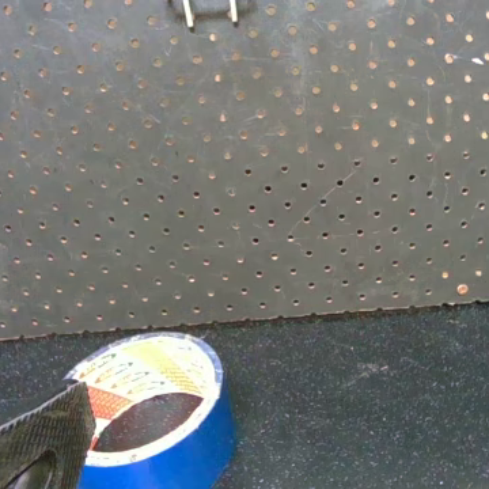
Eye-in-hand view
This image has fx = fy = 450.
Does the direction the gripper faces take it within 10 millimetres of the pegboard at pixel (348,155)? Return a boolean.
Answer: False
depth of the blue tape roll at pixel (185,463)
Give it in millimeters.
Answer: 213 millimetres.
Estimate the vertical offset, in the tool frame, from the end-effector axis to the blue tape roll at pixel (185,463). Give it in millimeters.
Answer: Down 118 millimetres.
Could you tell me how far to the left or right the blue tape roll at pixel (185,463) is from the fingers, in millimeters?
Answer: Left 56 millimetres.
Along the approach direction, how far is the pegboard at pixel (348,155) past the fingertips, in millimeters?
Answer: 231 millimetres.
